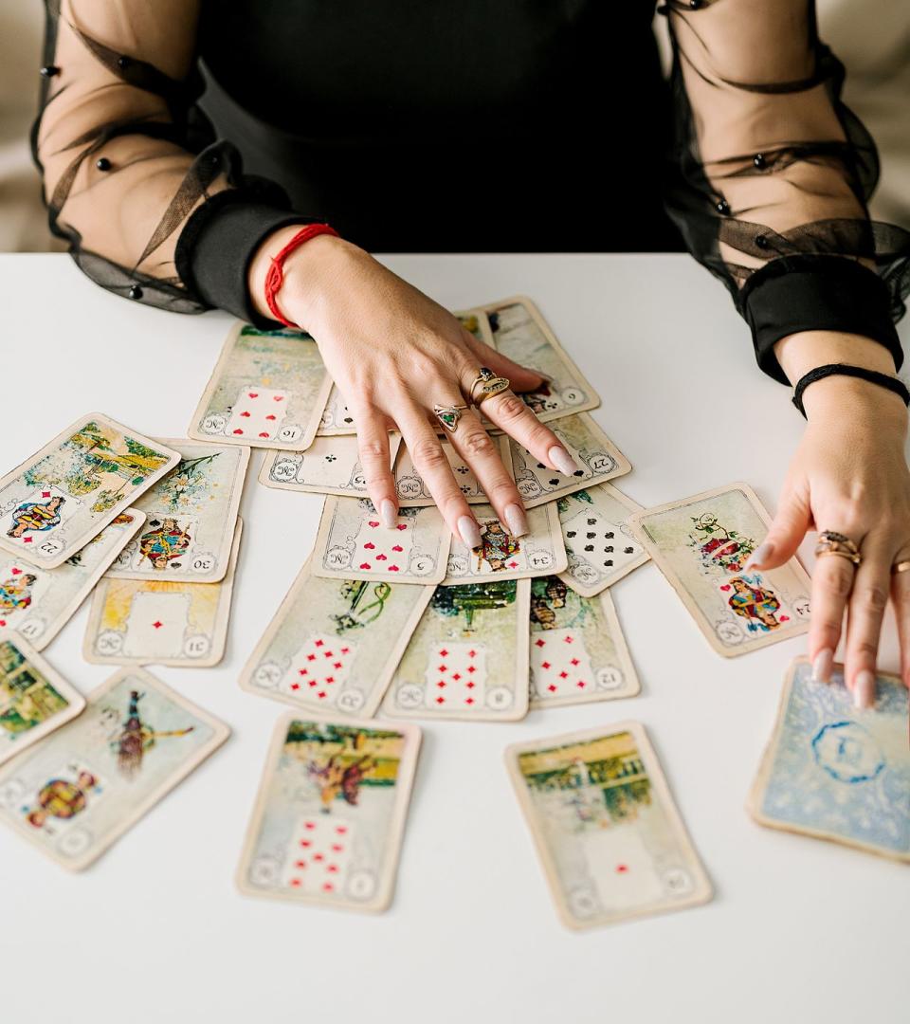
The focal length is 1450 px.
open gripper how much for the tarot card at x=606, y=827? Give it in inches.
2.3 inches
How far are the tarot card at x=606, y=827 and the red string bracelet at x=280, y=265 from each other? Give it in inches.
12.9 inches
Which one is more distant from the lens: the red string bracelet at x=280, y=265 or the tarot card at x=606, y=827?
the red string bracelet
